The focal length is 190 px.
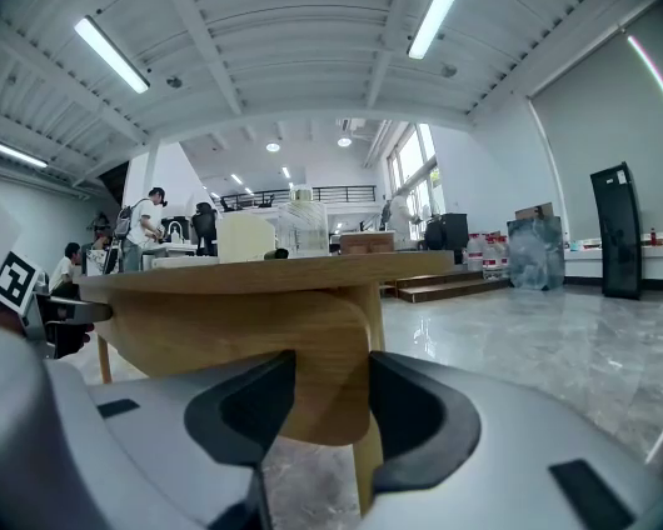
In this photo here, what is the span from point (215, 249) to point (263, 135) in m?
6.971

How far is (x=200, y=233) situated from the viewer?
2.437 metres

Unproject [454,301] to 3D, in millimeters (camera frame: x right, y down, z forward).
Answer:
(1206, 370, 1655)

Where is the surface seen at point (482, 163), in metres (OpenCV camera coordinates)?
(2.651, -1.761, 2.531)

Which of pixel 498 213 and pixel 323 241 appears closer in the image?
pixel 323 241

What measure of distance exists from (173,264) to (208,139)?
28.656 feet

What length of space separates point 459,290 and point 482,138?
279.6 centimetres

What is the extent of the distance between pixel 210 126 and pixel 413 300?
12.044 ft

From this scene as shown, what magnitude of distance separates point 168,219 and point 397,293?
3.463m

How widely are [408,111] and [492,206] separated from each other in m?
2.087

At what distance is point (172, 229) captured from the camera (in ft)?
7.046

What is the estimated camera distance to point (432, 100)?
7.379 ft

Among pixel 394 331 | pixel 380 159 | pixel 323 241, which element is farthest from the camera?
pixel 380 159

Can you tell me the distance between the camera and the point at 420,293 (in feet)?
5.913

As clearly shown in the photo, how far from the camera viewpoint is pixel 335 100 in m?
2.256

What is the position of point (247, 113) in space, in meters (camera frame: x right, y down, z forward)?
(-1.254, -2.240, 2.179)

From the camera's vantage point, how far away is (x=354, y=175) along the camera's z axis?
7084 mm

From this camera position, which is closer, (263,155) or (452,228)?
(452,228)

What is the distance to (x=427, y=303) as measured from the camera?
1.755m

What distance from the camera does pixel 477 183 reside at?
9.080ft

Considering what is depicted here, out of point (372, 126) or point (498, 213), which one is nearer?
point (498, 213)

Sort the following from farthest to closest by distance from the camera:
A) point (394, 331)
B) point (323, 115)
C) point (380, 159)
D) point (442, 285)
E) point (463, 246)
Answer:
1. point (380, 159)
2. point (463, 246)
3. point (323, 115)
4. point (442, 285)
5. point (394, 331)

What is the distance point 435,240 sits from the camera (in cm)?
283.6
